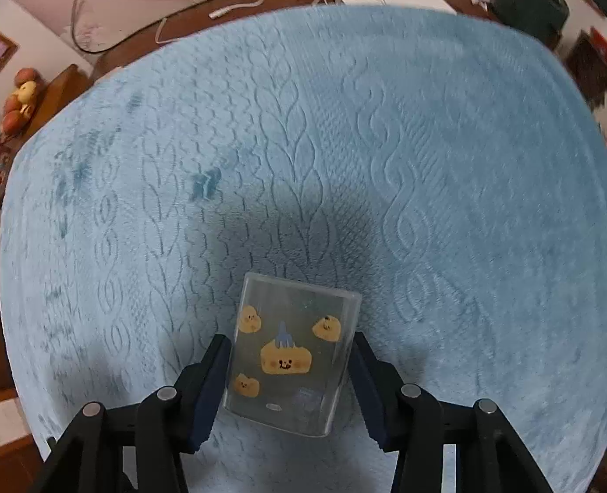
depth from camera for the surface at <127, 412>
0.057 metres
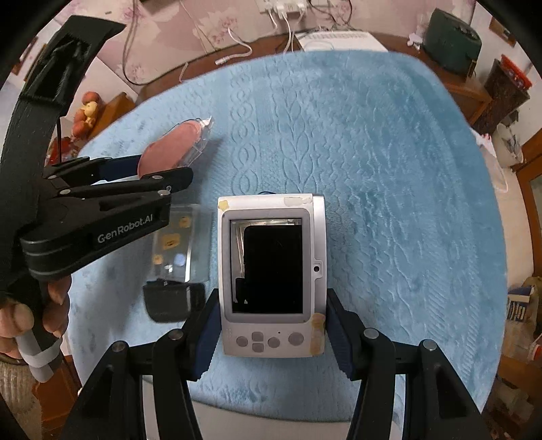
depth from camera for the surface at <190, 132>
0.143 metres
